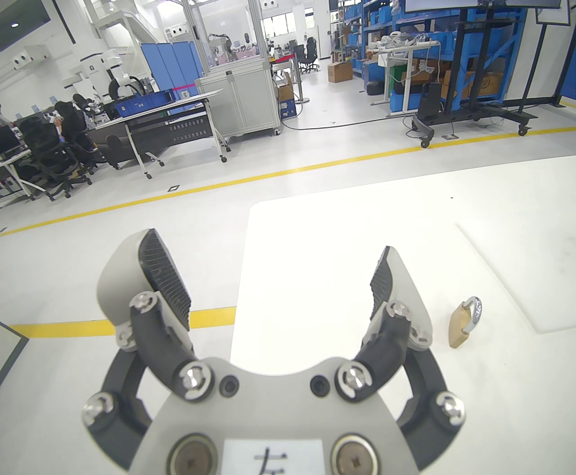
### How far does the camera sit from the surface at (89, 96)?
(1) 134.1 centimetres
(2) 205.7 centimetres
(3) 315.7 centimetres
(3) 315.7 centimetres

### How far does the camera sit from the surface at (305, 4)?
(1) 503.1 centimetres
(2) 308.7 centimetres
(1) 503.1 centimetres

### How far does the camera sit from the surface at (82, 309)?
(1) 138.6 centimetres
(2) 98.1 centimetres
(1) 138.6 centimetres

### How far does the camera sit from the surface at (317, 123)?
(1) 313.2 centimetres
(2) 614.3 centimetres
(1) 313.2 centimetres

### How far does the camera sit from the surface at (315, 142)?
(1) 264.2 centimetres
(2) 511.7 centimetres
(1) 264.2 centimetres

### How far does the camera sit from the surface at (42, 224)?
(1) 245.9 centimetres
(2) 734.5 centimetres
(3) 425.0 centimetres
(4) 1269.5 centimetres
(1) 245.9 centimetres

